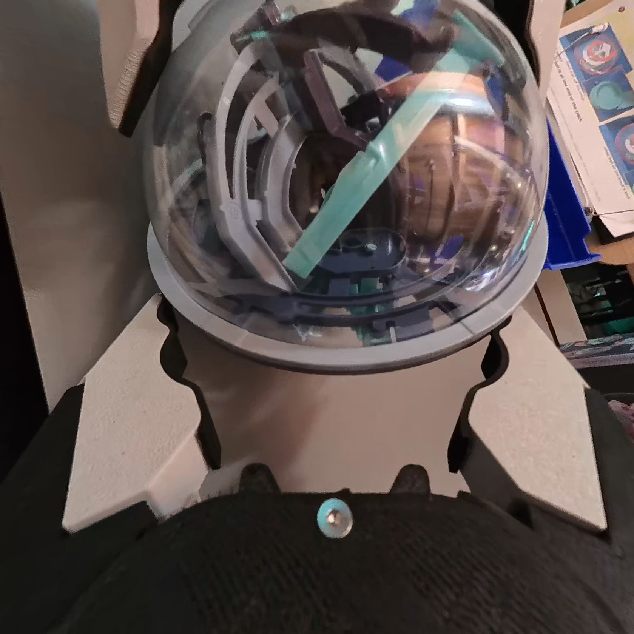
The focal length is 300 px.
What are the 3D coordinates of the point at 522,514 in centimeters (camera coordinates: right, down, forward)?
(3.8, 3.7, 5.6)

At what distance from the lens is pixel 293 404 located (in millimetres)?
192

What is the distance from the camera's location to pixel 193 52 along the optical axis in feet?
0.286

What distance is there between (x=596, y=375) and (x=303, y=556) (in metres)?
0.415

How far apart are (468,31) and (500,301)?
0.075m

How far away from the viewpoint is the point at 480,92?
7.7 centimetres

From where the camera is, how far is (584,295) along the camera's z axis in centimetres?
165.9

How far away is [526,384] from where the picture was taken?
7.7 centimetres

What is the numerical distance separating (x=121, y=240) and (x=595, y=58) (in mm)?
572

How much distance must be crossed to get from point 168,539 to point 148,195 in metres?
0.094

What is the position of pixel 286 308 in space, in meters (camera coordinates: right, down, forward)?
(-0.009, -0.003, 0.089)

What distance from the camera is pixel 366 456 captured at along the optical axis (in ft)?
0.700

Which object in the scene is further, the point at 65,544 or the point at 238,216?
the point at 238,216

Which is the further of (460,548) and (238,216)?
(238,216)

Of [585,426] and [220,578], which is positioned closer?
[220,578]

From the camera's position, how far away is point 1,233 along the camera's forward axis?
0.158 metres

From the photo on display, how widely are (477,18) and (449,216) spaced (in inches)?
2.17

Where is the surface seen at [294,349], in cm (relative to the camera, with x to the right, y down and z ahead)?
(-0.6, 0.9, 9.0)

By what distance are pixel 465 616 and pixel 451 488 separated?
0.255m

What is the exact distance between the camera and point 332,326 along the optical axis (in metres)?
0.089

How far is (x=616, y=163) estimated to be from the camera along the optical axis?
0.349 m
